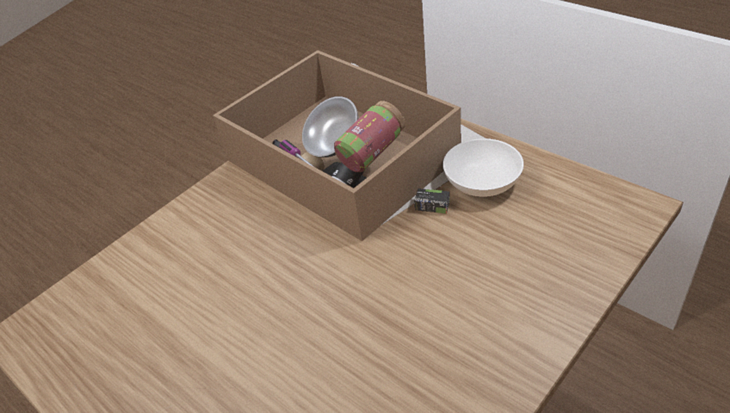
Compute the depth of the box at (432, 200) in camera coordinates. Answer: 118.9 centimetres
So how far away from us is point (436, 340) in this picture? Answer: 100.1 centimetres
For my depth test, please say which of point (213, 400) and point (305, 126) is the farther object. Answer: point (305, 126)
